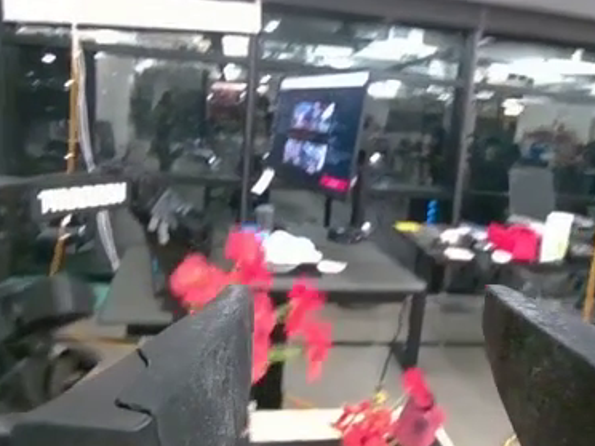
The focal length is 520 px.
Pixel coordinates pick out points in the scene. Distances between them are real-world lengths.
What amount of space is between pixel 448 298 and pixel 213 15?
266.6cm

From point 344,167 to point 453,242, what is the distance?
5.027 ft

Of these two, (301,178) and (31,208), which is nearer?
(31,208)

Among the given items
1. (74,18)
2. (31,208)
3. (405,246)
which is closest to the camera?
(31,208)

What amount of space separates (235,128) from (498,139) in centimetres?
194.7

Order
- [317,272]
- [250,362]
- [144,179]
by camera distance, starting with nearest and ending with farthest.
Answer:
1. [250,362]
2. [144,179]
3. [317,272]

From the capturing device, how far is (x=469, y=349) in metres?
3.261

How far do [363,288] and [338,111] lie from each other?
1.474 ft

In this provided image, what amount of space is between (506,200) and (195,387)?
4.176 meters

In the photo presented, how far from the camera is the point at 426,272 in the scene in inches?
102.95

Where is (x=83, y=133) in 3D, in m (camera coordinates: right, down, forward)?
(-1.412, -0.596, 3.512)

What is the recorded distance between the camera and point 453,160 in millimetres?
3788

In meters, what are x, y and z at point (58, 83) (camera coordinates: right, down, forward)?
(-1.543, -0.902, 3.424)

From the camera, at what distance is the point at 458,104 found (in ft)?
12.248

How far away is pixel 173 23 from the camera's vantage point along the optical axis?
3.326 meters

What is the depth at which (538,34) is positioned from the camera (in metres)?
3.617

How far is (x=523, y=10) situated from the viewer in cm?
354.3

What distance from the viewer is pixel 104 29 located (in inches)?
131.59

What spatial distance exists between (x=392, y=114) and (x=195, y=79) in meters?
1.404

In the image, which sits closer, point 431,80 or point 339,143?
point 339,143

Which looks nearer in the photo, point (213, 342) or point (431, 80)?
point (213, 342)

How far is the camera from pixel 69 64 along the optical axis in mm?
3400

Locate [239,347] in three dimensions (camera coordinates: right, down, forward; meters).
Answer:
(-0.010, 0.022, 0.092)
